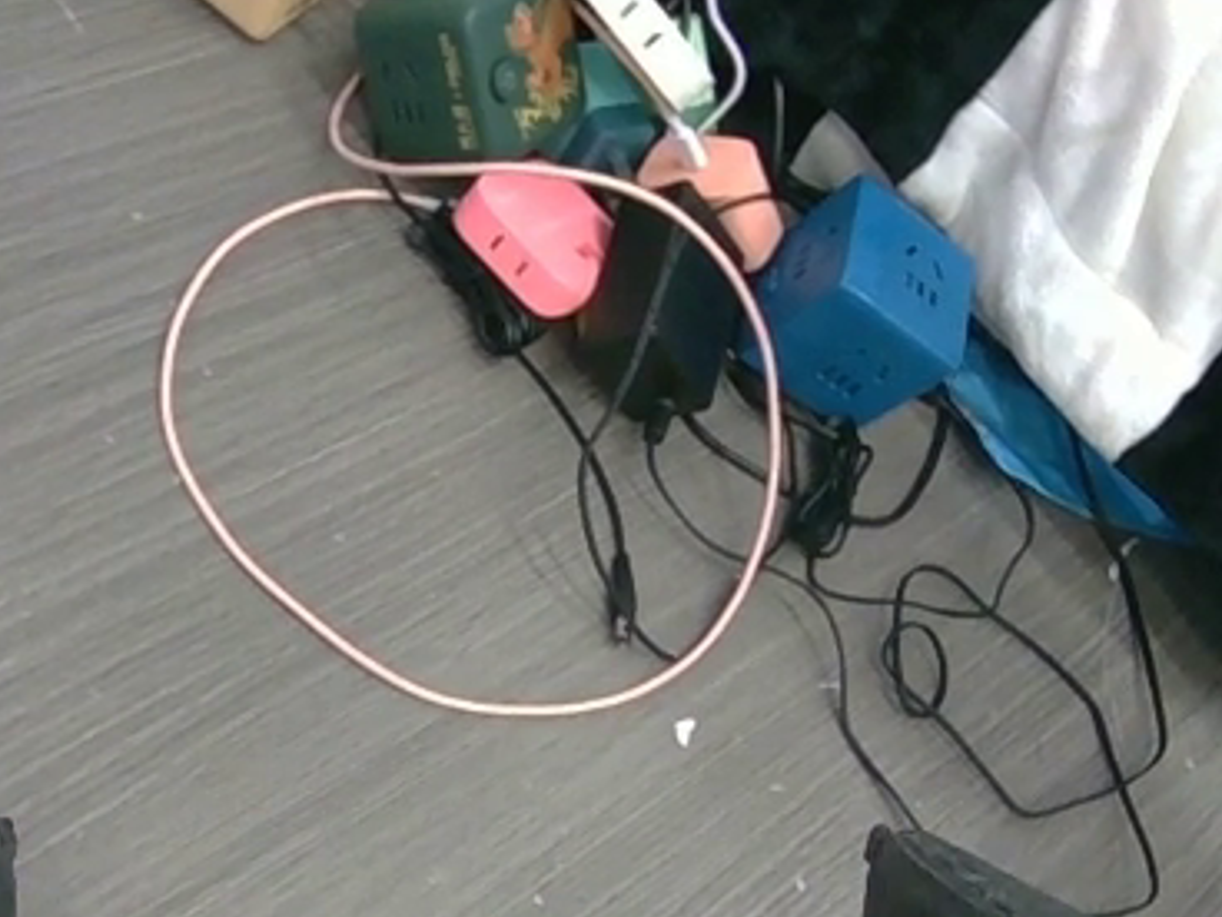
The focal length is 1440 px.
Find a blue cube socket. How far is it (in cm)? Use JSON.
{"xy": [874, 274], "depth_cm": 50.3}
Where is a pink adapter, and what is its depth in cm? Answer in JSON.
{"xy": [532, 220], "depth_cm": 50.3}
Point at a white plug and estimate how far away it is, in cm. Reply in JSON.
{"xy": [619, 4], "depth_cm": 47.4}
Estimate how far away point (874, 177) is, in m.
0.56
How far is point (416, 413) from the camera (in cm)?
49.4
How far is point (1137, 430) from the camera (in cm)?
52.9
